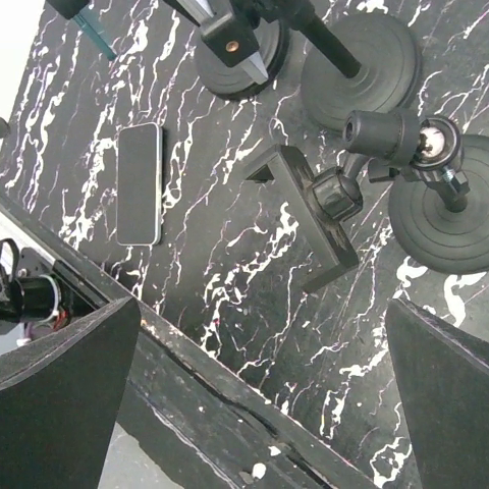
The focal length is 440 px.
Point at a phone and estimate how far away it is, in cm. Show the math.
Position in the image: (138, 193)
Opposite edges: (138, 245), (140, 126)
Apparent span = sqrt((140 - 138)**2 + (245 - 126)**2) = 119 px
Physical span ~ 14.6 cm
Distance = focal length * physical span / apparent span = 440 * 14.6 / 119 = 54.0 cm
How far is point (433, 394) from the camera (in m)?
0.108
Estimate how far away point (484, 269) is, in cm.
34.6
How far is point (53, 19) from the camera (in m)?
0.655
